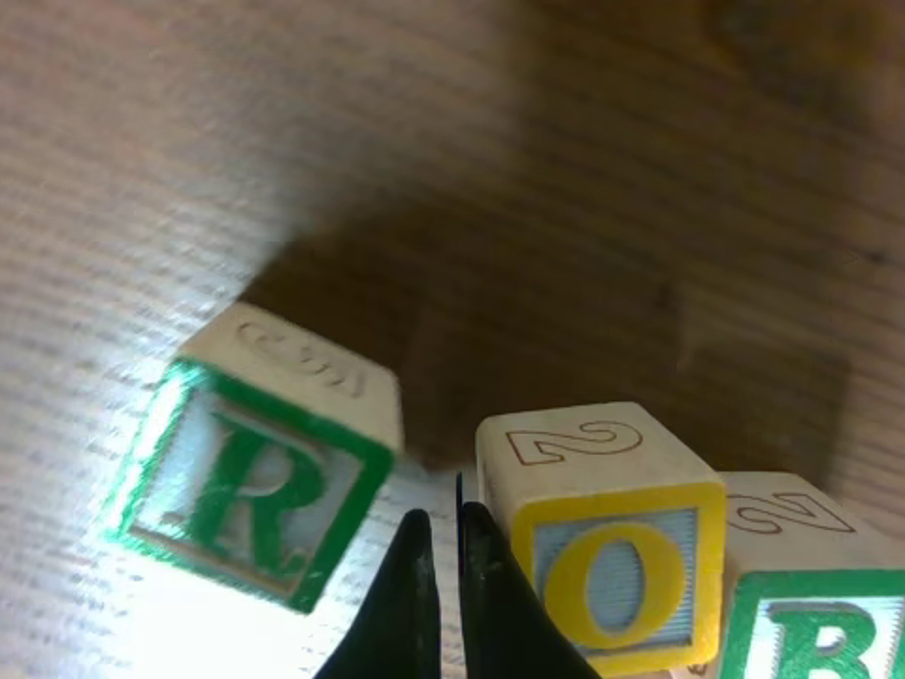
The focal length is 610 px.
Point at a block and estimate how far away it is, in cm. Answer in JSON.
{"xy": [600, 493], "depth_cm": 7.9}
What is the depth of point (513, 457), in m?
0.09
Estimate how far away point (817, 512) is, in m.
0.10
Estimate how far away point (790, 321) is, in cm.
10.9
